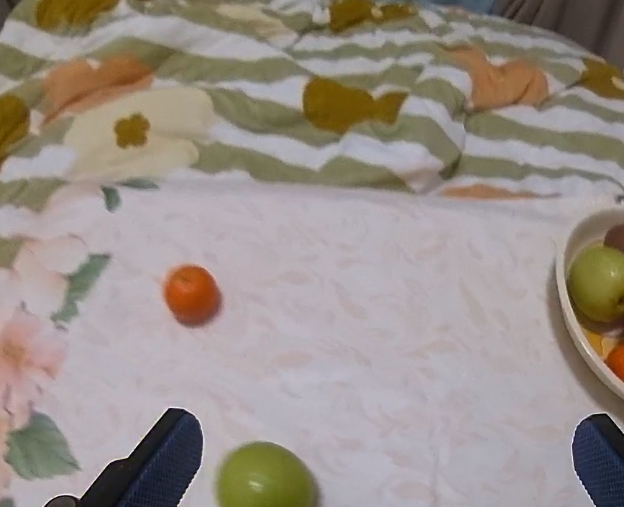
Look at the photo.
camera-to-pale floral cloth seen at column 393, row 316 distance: 29.9 cm
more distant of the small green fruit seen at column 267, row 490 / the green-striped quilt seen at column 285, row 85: the green-striped quilt
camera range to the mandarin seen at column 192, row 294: 28.4 cm
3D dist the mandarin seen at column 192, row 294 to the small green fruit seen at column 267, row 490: 13.9 cm
